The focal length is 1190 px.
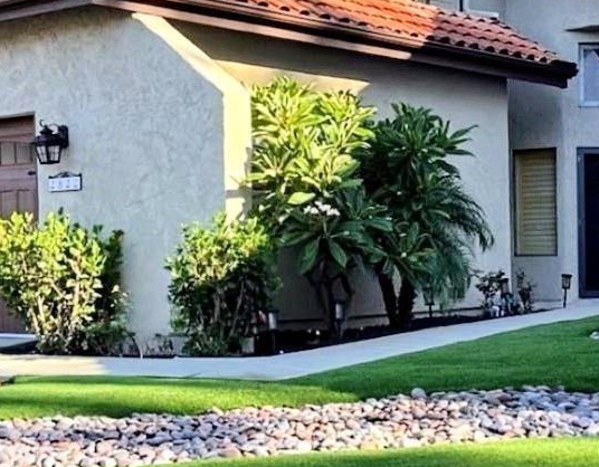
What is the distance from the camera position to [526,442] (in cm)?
666

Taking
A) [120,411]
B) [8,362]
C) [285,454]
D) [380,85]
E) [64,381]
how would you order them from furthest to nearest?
[380,85], [8,362], [64,381], [120,411], [285,454]

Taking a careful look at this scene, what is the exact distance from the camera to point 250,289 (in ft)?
37.6

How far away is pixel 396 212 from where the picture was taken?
12.7 meters

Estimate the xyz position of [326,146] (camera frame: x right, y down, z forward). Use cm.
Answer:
(28, -89, 1216)

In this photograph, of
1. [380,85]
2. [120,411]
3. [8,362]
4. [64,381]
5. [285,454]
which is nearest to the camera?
[285,454]

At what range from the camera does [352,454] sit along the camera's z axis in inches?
259

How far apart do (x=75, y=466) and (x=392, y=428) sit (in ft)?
6.45

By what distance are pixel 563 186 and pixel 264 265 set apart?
710cm

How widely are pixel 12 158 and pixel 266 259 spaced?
3.78 metres

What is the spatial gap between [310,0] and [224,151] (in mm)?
2832

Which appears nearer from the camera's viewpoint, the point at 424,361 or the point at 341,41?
the point at 424,361

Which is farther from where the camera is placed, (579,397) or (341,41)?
(341,41)

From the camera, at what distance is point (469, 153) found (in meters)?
13.4

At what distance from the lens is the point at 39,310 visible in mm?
12048

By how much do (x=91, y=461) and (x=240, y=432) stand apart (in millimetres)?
1028

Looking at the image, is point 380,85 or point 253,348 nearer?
point 253,348

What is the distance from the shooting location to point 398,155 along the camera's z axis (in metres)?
12.8

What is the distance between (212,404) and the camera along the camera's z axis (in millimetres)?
8240

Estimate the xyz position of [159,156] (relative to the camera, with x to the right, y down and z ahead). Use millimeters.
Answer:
(-1418, -775, 12040)

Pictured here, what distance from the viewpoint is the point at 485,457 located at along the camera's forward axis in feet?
20.4

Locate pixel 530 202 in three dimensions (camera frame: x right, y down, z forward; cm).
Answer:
(347, -46, 1770)

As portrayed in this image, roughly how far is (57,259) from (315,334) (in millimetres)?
2859
